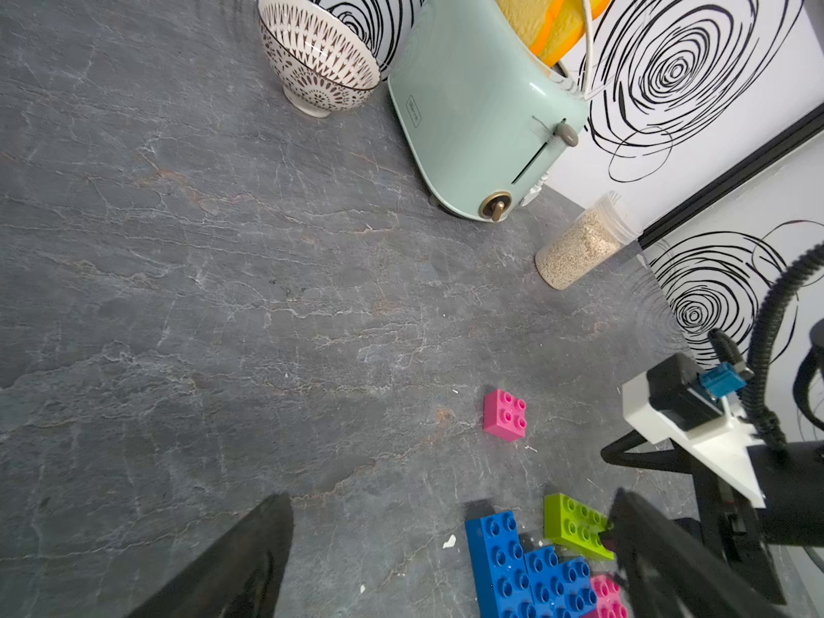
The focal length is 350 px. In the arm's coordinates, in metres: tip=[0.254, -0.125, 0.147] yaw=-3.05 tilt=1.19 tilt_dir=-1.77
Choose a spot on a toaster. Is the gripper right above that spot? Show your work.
Toaster: pixel (472, 124)
Going straight down, the gripper lands at: (297, 543)
Gap right in the picture ≈ 0.057 m
Gap up in the picture ≈ 0.328 m
Picture right, in the arm's axes = (cos(yaw), sin(yaw)) = (cos(-3.05), sin(-3.05)) = (-0.996, -0.091)
Picture up, in the arm's axes = (-sin(yaw), cos(yaw)) = (0.091, -0.996)
Move = gap right * picture right + gap up * picture up = 0.057 * (-0.996, -0.091) + 0.328 * (0.091, -0.996) = (-0.027, -0.332) m
Target = tip + move = (0.254, -0.125) + (-0.027, -0.332) = (0.227, -0.457) m
Distance to move = sqrt((-0.027)^2 + (-0.332)^2) = 0.333 m
Lined up (within 0.02 m)? 0.333 >= 0.02, so no
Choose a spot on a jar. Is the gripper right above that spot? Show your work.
Jar: pixel (581, 250)
Going straight down, the gripper lands at: (297, 543)
Gap right in the picture ≈ 0.255 m
Gap up in the picture ≈ 0.302 m
Picture right, in the arm's axes = (cos(yaw), sin(yaw)) = (cos(-3.05), sin(-3.05)) = (-0.996, -0.091)
Picture up, in the arm's axes = (-sin(yaw), cos(yaw)) = (0.091, -0.996)
Move = gap right * picture right + gap up * picture up = 0.255 * (-0.996, -0.091) + 0.302 * (0.091, -0.996) = (-0.226, -0.324) m
Target = tip + move = (0.254, -0.125) + (-0.226, -0.324) = (0.028, -0.449) m
Distance to move = sqrt((-0.226)^2 + (-0.324)^2) = 0.395 m
Lined up (within 0.02 m)? 0.395 >= 0.02, so no
